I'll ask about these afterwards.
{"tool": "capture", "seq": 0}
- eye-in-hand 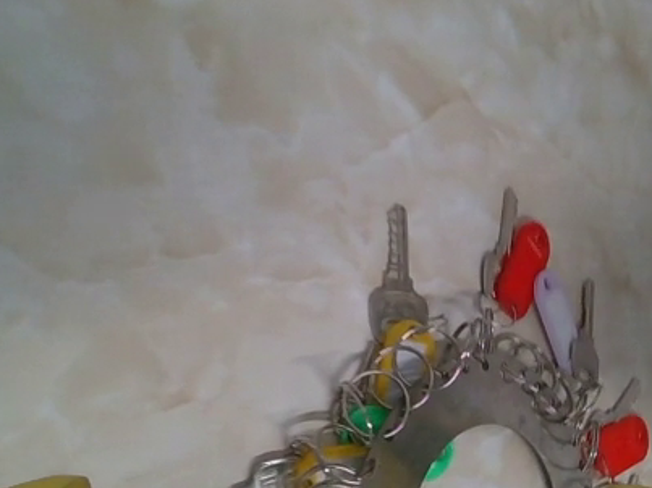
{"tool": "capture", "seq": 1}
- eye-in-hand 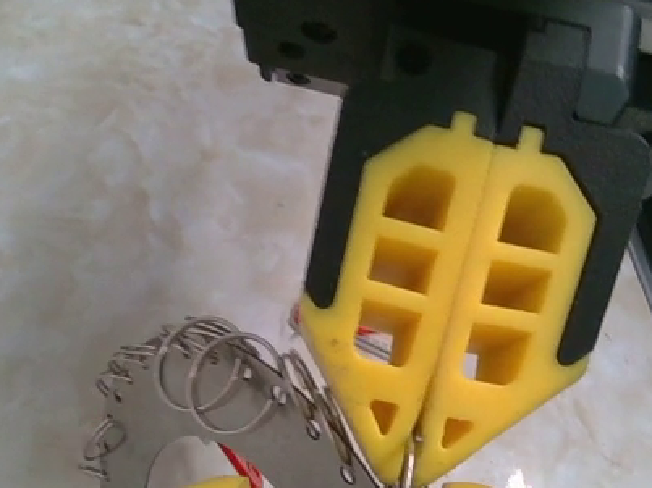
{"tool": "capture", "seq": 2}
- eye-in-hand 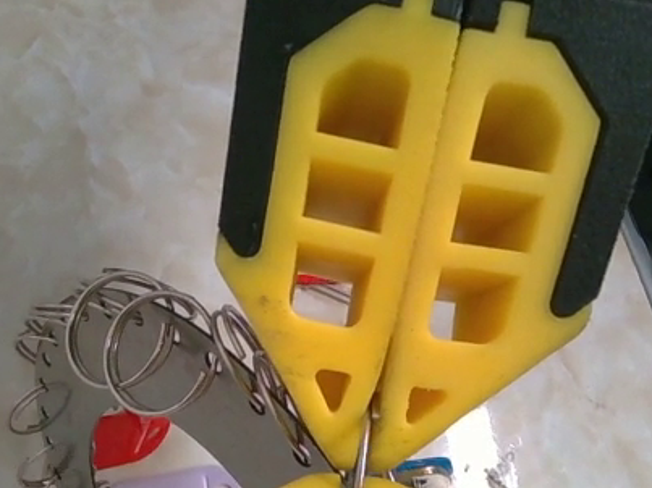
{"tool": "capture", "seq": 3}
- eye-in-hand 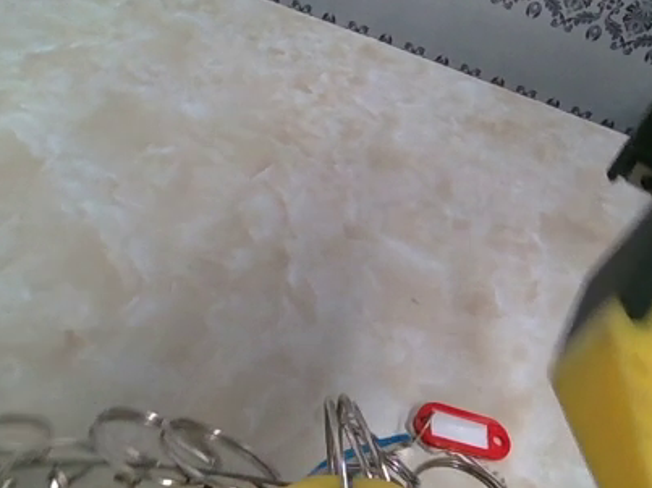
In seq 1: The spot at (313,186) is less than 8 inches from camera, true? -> no
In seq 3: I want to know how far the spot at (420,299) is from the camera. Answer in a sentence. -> The spot at (420,299) lies at roughly 14.0 inches from the camera.
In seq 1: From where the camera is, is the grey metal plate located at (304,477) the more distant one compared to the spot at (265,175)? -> no
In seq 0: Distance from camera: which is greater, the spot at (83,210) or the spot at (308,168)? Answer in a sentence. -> Between the spot at (83,210) and the spot at (308,168), the more distant from the lens is the spot at (308,168).
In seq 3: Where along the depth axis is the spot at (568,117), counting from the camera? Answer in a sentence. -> The range from the camera to the spot at (568,117) is 21.8 inches.
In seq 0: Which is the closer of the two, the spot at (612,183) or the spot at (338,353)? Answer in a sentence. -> Looking at the spot at (612,183) and the spot at (338,353), the camera sits closer to the spot at (338,353).
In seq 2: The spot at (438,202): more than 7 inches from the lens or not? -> no
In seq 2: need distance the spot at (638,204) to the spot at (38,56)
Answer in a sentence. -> A straight line from the spot at (638,204) to the spot at (38,56) would be 13.3 inches long.
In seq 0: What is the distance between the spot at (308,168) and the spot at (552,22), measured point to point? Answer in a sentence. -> The Euclidean distance from the spot at (308,168) to the spot at (552,22) measures 6.9 inches.
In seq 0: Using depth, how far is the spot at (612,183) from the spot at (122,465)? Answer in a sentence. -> The 3D distance between the spot at (612,183) and the spot at (122,465) comes to 10.7 inches.
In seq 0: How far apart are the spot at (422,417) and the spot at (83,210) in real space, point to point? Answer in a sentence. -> The vector from the spot at (422,417) to the spot at (83,210) has a length of 5.2 inches.
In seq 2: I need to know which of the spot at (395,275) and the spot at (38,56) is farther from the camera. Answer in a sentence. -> In terms of distance to the camera, between the spot at (395,275) and the spot at (38,56) the larger belongs to the spot at (38,56).
